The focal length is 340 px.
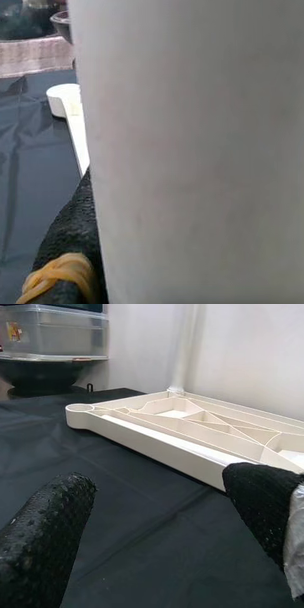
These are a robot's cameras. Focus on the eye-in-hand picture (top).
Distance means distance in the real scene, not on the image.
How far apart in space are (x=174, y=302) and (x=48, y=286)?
0.03m

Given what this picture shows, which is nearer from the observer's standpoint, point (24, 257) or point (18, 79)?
point (24, 257)

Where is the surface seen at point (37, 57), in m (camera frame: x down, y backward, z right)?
(-0.319, -1.129, -0.382)

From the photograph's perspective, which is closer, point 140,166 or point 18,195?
point 140,166

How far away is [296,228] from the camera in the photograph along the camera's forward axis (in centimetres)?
5.5

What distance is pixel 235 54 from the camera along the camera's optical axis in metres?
0.04

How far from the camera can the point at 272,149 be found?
0.157 feet

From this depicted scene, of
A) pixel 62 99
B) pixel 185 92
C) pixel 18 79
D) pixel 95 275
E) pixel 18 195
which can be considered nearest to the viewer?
pixel 185 92

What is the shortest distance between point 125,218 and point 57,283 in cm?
2.2

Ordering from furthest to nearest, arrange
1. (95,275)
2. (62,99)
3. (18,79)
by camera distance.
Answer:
(18,79) > (62,99) > (95,275)

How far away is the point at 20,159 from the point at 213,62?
1.340 ft

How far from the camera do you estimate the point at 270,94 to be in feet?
0.15

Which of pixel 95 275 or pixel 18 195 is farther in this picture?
pixel 18 195

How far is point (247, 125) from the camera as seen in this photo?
0.153 feet

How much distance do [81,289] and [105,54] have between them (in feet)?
0.16

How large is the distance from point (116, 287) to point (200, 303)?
1.7 cm

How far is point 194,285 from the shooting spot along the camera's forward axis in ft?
0.20

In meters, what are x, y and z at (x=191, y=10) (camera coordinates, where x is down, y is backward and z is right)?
(-0.018, -0.042, 0.005)

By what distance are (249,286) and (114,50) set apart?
4.7cm

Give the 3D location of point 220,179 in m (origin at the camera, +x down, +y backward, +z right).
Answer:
(0.004, -0.051, 0.010)

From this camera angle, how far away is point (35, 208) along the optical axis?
0.34 meters

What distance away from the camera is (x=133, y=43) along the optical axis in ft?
0.15

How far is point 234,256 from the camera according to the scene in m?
0.06
